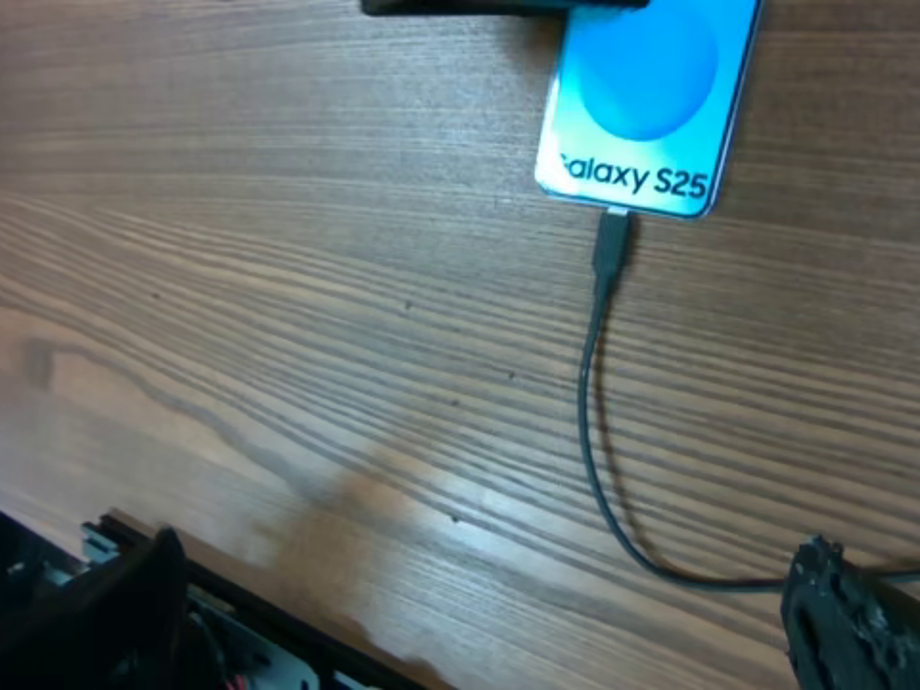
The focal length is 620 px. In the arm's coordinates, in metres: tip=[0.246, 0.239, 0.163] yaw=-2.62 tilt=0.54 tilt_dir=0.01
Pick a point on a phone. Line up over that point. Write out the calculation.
Phone: pixel (643, 96)
Spot straight below the gripper: (690, 364)
Offset right in the image ≈ -0.022 m
Offset up in the image ≈ 0.103 m
Image right, in the arm's axes = (cos(yaw), sin(yaw)) = (cos(-2.62), sin(-2.62)) = (-0.867, -0.498)
Image up, in the arm's axes = (-sin(yaw), cos(yaw)) = (0.498, -0.867)
Move = offset right × image right + offset up × image up = -0.022 × (-0.867, -0.498) + 0.103 × (0.498, -0.867) = (0.070, -0.078) m
Goal = tip + move = (0.246, 0.239) + (0.070, -0.078) = (0.316, 0.161) m
Distance to move = √(0.070² + (-0.078)²) = 0.105 m
Already lined up (within 0.02 m)? 0.105 ≥ 0.02, so no
